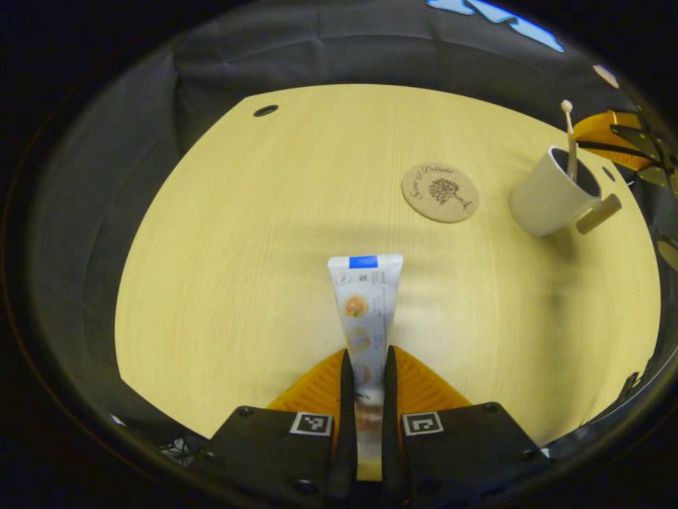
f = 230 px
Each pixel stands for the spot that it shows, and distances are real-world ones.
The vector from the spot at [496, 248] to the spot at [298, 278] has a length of 0.205 m.
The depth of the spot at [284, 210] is 0.239 m.
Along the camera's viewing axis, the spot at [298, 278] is 0.205 m out.
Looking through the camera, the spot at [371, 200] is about 0.231 m away.
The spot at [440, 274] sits 0.190 m from the camera.
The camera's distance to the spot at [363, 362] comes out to 0.117 m.
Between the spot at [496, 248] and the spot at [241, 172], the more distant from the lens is the spot at [241, 172].
